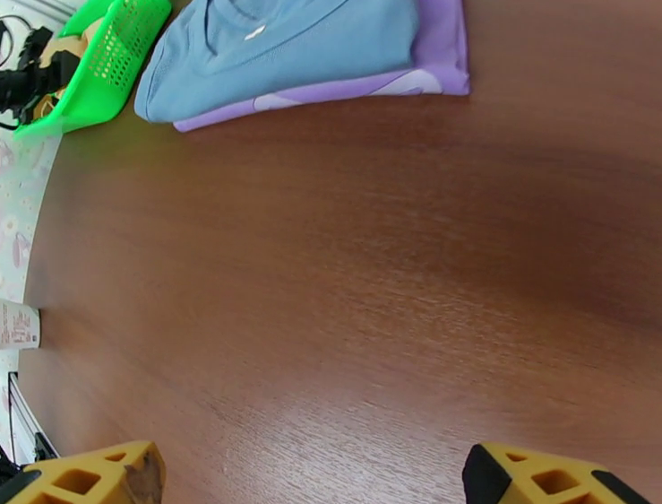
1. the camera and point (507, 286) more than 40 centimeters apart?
No.
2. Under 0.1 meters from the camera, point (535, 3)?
No.
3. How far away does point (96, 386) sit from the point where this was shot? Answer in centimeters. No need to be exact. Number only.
32
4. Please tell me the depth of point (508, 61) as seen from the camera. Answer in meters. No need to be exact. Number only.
0.20
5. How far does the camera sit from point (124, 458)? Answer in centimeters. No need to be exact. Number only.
7
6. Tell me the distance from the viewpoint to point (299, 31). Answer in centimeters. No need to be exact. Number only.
20
